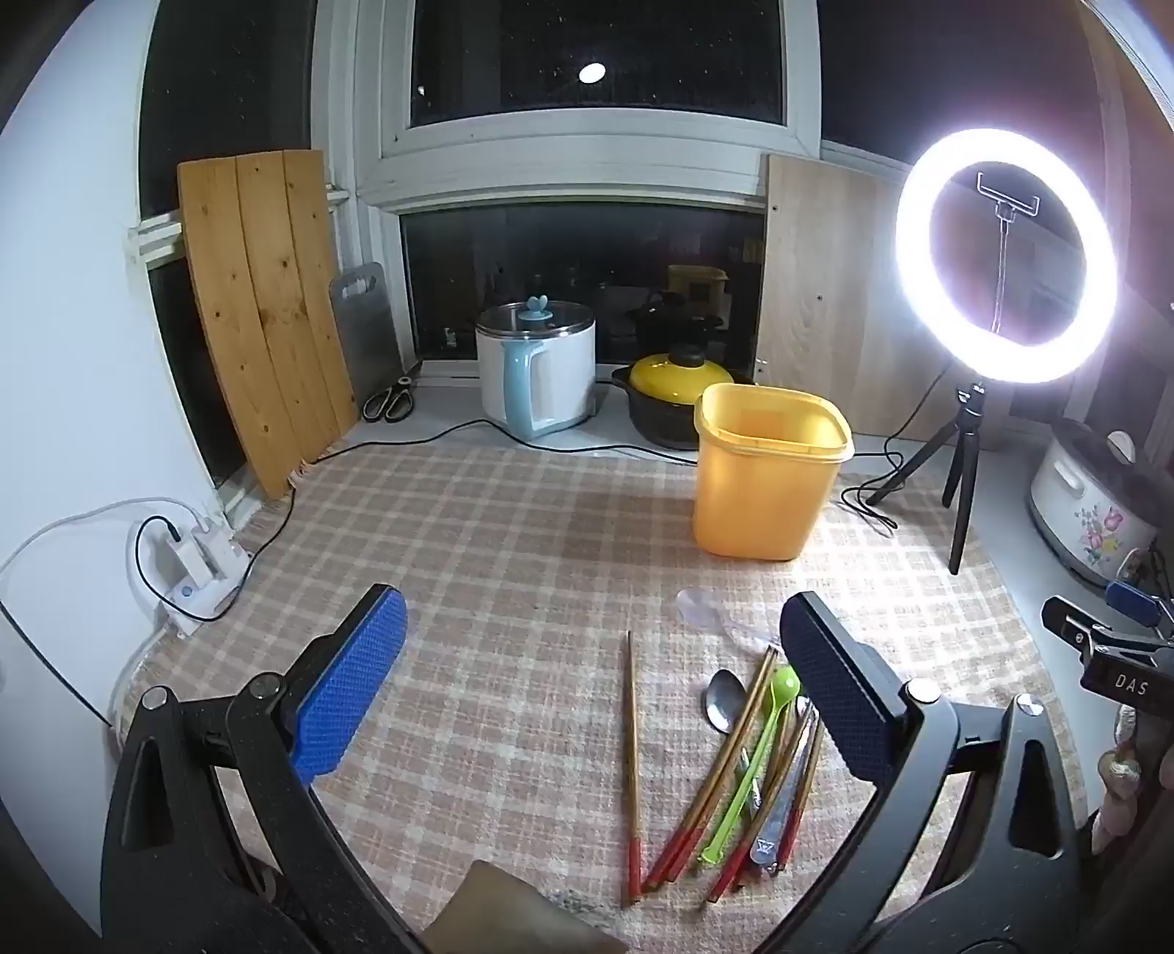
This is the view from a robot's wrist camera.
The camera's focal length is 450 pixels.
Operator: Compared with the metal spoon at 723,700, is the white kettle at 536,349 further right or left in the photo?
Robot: left
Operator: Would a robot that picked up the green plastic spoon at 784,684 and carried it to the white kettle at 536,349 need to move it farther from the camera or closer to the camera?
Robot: farther
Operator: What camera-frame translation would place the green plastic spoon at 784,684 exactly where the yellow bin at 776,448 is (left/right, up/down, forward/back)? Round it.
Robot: left: 0.00 m, up: 0.18 m, forward: 0.04 m
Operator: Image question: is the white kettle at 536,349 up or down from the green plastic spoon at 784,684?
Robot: up
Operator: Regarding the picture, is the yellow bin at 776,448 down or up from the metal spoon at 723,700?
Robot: up
